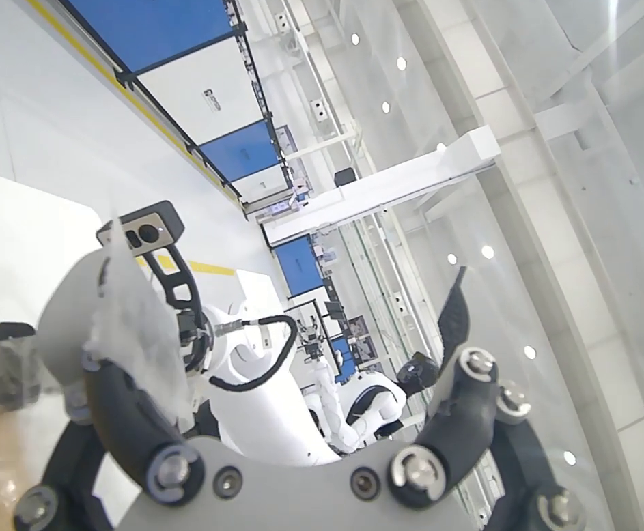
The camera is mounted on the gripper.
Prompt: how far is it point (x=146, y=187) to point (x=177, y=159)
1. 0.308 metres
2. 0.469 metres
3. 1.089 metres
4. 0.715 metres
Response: 3

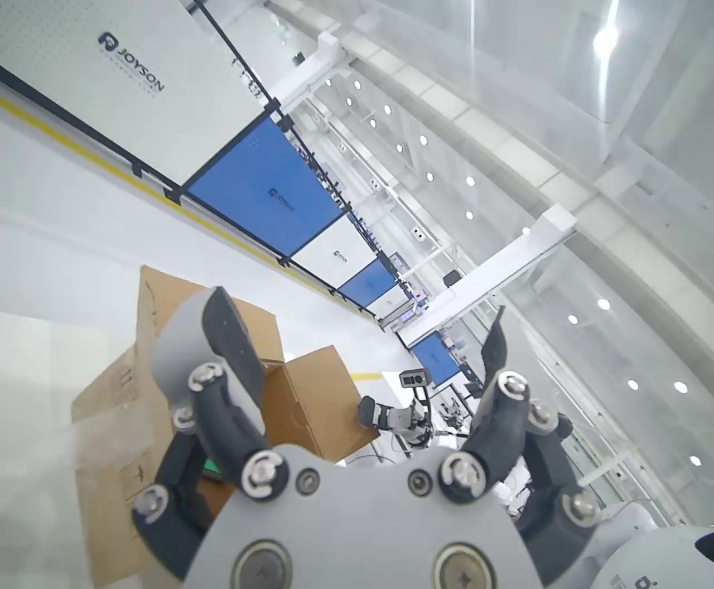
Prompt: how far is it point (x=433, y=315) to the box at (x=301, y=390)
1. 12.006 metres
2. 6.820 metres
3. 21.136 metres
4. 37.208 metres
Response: 2

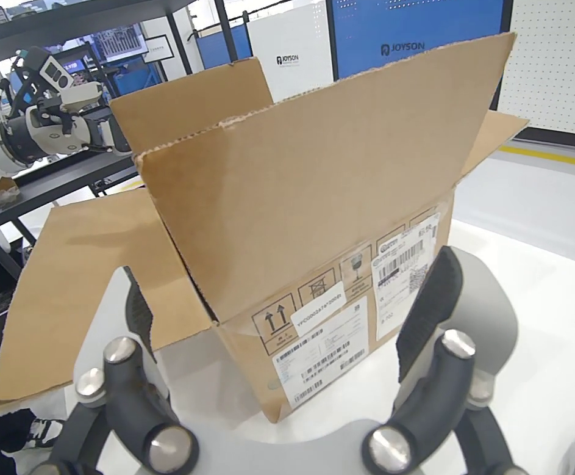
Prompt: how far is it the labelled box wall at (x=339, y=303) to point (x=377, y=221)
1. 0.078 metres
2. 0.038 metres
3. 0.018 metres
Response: 1

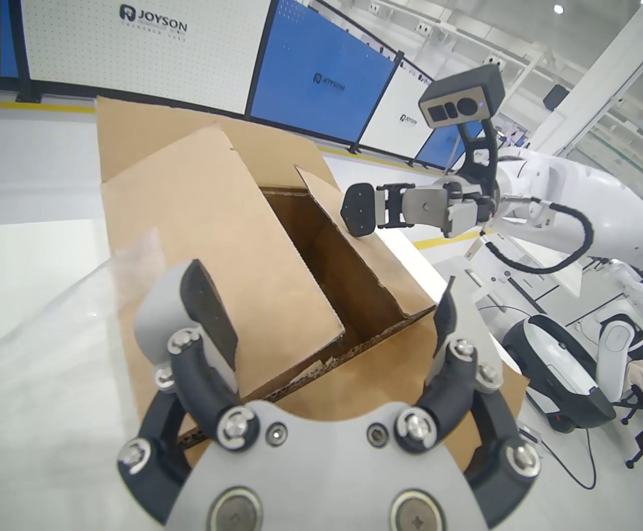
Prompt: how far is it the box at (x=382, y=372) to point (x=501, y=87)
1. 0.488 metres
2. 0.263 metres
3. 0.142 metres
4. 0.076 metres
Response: 2

